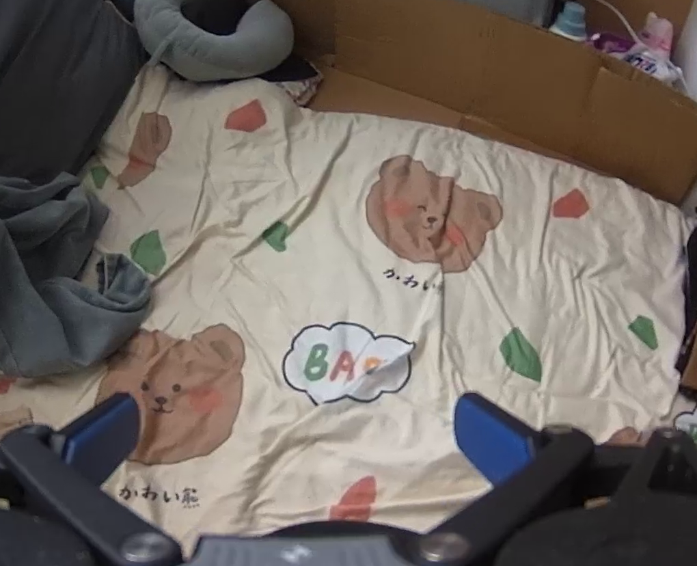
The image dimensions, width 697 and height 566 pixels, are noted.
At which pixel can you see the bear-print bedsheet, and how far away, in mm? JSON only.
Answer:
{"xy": [368, 275], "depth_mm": 659}

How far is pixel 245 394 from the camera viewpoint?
55.8 centimetres

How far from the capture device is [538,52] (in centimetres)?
72.6

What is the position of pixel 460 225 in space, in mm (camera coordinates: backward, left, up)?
(-714, -164, 83)

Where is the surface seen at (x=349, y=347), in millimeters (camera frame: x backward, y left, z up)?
(-599, -2, -78)

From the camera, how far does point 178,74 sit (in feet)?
2.63

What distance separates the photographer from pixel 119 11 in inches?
29.57

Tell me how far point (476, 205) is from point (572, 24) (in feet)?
1.29

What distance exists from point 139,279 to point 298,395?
10.38 inches

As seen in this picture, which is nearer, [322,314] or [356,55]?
[322,314]

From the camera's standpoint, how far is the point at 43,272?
0.58 metres

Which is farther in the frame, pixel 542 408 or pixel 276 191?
pixel 276 191

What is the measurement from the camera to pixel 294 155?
2.548 feet

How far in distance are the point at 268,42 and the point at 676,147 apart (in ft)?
2.43

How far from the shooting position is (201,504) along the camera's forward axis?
48.5cm

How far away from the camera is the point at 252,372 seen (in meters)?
0.57

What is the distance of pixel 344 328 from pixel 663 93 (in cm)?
62.2
